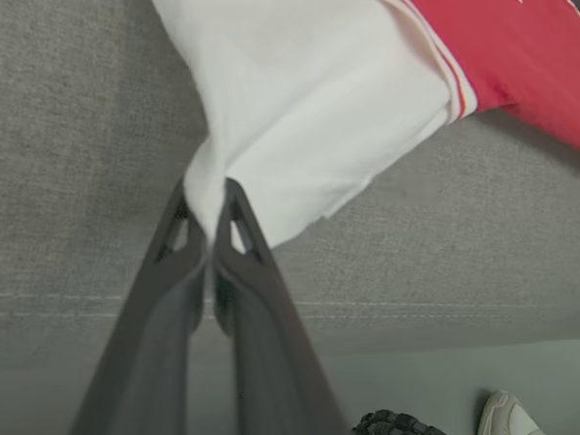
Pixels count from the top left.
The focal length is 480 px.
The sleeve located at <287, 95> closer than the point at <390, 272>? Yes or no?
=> Yes
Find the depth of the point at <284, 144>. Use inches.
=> About 5.9 in
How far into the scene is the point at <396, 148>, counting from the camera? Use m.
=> About 0.185 m
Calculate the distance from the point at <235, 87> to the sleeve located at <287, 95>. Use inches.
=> About 0.7 in
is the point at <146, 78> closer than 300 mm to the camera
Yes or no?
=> Yes
